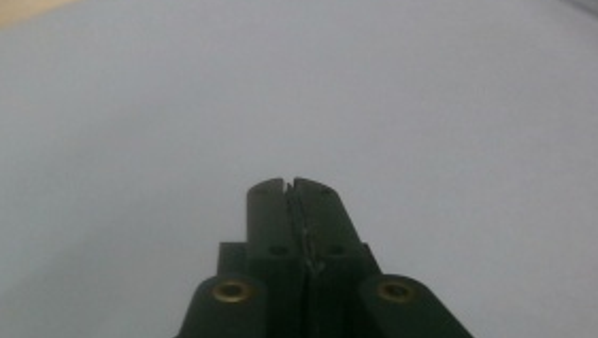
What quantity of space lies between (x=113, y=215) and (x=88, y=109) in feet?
0.215

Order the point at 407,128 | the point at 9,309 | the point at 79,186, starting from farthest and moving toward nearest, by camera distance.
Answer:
1. the point at 407,128
2. the point at 79,186
3. the point at 9,309

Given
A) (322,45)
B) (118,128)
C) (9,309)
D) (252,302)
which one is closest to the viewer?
(252,302)

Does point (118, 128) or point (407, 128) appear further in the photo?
point (407, 128)

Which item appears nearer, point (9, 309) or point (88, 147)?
point (9, 309)

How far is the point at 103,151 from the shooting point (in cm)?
21.3

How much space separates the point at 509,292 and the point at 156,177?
163 mm

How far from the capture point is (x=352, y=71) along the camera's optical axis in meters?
0.273

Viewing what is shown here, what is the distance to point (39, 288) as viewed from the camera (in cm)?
17.1

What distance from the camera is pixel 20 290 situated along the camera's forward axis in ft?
0.557

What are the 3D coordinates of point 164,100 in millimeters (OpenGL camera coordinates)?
(-71, 36, -238)

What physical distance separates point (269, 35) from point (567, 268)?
0.640ft

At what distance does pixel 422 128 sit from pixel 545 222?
0.073 m

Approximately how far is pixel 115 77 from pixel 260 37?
0.088 m

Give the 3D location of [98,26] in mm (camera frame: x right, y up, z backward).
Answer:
(-118, 84, -262)

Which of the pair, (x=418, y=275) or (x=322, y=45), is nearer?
(x=418, y=275)

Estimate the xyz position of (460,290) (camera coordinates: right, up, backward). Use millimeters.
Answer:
(68, -52, -203)

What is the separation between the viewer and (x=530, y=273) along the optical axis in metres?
0.214

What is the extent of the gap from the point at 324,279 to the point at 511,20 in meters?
0.304

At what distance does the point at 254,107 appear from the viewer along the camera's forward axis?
24.5cm

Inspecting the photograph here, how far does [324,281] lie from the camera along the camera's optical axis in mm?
75

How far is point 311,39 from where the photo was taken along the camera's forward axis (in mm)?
284

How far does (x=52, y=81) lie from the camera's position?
9.16 inches
